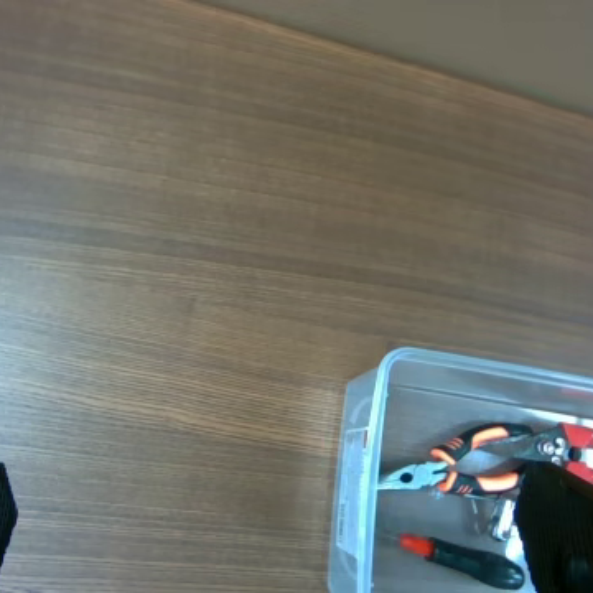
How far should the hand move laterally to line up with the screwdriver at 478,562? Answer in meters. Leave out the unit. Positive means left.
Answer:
-0.158
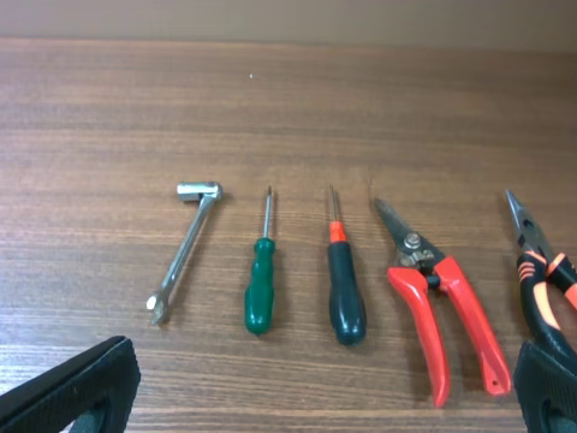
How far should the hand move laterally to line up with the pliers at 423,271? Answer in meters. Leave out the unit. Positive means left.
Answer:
-0.068
